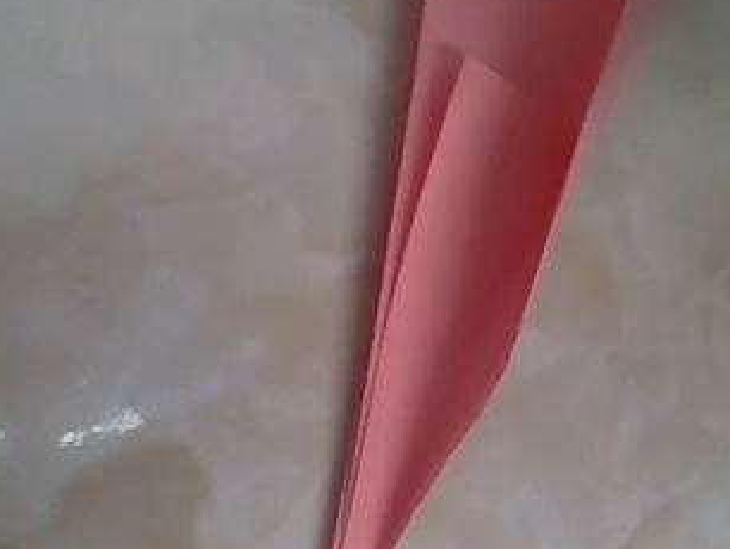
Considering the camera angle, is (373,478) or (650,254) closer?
(373,478)

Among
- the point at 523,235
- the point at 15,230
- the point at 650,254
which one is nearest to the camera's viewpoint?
the point at 15,230

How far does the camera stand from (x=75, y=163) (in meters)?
0.136

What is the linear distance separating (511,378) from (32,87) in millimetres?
99

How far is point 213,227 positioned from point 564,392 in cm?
7.9

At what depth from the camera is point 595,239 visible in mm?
198

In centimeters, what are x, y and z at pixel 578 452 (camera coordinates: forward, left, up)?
(18.7, -4.0, -3.4)

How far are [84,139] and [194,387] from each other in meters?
0.041

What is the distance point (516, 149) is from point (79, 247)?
0.295ft

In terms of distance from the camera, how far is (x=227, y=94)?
0.504 feet

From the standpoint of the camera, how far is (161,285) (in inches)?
5.56

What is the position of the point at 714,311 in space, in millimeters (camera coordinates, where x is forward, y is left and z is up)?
(216, -74, -9)

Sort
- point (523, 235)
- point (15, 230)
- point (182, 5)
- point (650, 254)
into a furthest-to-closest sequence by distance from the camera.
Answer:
point (650, 254) → point (523, 235) → point (182, 5) → point (15, 230)

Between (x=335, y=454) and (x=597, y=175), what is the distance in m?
0.084

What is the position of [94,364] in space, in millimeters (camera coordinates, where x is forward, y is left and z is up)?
(133, 39, -13)

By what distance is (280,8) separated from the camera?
16.2 cm

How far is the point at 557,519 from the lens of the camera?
0.181 metres

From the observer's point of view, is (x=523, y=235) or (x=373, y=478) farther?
(x=523, y=235)

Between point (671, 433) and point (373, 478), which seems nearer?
point (373, 478)

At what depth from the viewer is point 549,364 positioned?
186 mm

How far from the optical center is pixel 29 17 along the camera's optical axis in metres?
0.136

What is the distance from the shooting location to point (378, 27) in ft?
0.569

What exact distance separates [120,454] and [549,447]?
0.282ft
